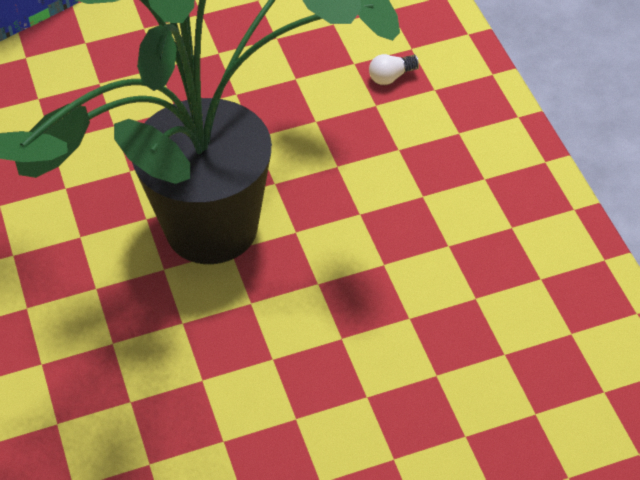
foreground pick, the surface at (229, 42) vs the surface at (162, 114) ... the surface at (162, 114)
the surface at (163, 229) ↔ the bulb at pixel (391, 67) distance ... 22.0 centimeters
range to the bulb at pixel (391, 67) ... 100.9 centimeters
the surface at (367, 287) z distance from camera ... 90.8 centimeters
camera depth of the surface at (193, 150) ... 87.8 centimeters
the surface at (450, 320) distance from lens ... 89.0 centimeters
